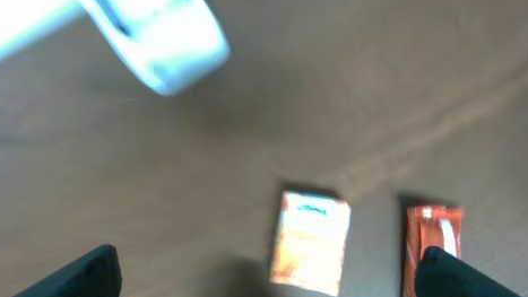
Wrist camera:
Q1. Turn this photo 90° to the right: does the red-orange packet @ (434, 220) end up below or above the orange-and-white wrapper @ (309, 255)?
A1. below

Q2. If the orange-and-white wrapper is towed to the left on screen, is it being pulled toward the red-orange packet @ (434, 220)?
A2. no

